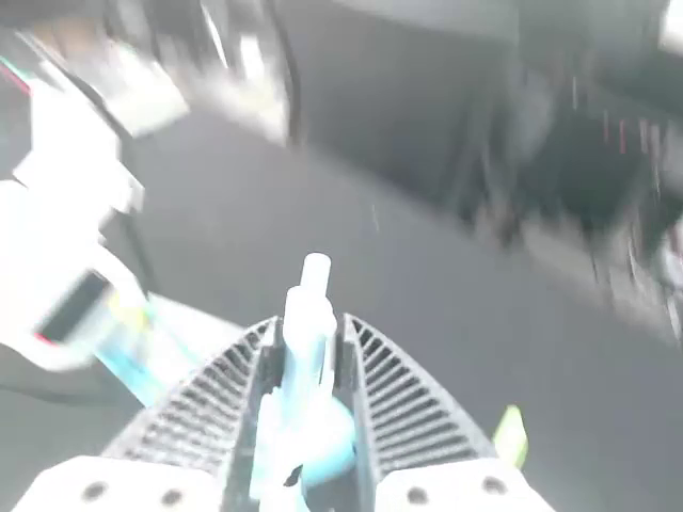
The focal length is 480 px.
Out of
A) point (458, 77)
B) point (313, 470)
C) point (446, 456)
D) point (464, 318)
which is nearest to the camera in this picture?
point (446, 456)

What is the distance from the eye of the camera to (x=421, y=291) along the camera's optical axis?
0.484m

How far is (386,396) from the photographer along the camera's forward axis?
0.320 ft

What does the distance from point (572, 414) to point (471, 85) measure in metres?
0.429

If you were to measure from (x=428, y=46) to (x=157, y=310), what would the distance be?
0.463 m

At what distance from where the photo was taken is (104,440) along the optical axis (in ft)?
1.207

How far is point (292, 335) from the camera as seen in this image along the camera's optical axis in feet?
0.398

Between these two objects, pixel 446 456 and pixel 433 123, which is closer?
pixel 446 456

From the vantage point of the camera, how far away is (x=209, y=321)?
443 millimetres

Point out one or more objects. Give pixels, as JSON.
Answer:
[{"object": "pen", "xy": [312, 293]}]

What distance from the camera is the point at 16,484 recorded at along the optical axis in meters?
0.342

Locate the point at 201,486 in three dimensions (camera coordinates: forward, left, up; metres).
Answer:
(0.073, 0.023, -0.035)

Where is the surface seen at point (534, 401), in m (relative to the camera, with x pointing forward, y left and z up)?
(0.409, -0.156, -0.123)

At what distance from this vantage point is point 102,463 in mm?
76

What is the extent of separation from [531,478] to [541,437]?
0.115 feet

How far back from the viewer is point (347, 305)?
467 mm

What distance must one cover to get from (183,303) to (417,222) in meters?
0.269

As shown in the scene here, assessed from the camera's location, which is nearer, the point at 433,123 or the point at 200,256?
the point at 200,256
